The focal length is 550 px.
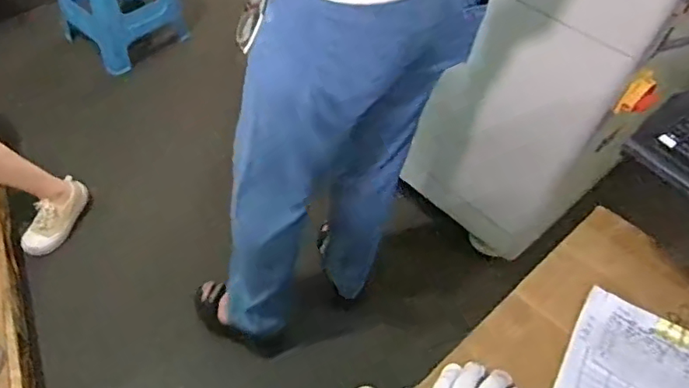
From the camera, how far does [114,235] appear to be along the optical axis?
148.5 cm

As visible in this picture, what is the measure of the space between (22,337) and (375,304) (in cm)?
84.0

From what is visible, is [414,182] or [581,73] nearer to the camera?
[581,73]

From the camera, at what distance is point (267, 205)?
3.313ft

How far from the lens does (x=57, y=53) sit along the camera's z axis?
1.901 m

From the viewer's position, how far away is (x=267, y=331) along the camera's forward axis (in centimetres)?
130.8

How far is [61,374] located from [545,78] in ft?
4.168

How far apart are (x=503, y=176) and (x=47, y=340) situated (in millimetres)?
1175

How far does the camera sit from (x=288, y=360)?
1316 mm

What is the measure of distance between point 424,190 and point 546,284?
712 mm

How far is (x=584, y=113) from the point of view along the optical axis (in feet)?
3.632

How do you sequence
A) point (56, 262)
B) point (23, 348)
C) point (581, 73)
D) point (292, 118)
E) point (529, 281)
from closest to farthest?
1. point (529, 281)
2. point (292, 118)
3. point (581, 73)
4. point (23, 348)
5. point (56, 262)

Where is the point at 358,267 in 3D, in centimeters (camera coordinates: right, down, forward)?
(2.8, 17.3, 130.9)

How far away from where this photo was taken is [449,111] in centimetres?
129.1

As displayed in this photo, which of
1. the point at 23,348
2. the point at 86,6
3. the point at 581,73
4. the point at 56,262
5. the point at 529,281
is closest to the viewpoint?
the point at 529,281

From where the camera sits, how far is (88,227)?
58.24 inches

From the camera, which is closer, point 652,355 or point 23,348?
point 652,355

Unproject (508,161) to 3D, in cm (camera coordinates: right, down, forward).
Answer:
(36.4, -7.5, 128.1)

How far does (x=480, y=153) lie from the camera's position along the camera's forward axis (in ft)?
4.303

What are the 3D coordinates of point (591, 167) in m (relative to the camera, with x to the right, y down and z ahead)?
(0.499, -0.055, 1.187)

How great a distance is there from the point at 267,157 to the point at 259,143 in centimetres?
3.4

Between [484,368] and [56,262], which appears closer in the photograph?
[484,368]

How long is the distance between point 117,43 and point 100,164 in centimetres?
42.2
